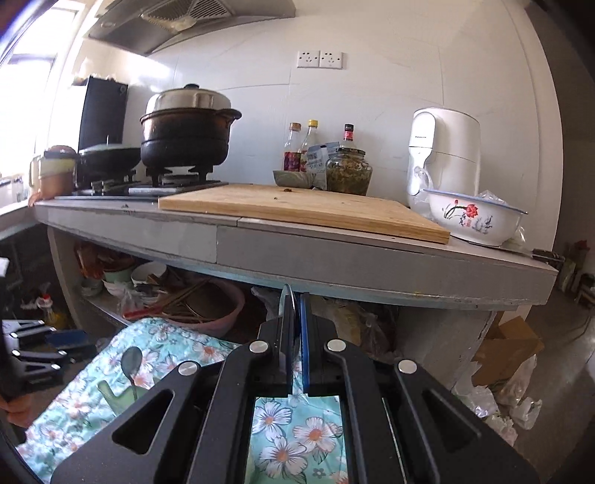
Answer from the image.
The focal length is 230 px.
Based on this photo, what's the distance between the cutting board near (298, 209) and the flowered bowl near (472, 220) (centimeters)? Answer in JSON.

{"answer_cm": 26.2}

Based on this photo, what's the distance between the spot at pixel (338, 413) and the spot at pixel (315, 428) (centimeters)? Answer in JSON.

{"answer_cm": 4.8}

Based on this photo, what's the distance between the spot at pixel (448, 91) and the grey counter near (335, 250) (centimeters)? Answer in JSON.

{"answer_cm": 86.2}

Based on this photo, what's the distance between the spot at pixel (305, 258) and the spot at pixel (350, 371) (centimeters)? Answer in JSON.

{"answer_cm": 21.9}

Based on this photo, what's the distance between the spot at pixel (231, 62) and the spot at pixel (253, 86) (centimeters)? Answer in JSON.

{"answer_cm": 17.7}

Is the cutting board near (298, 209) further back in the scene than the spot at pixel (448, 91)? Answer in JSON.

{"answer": false}

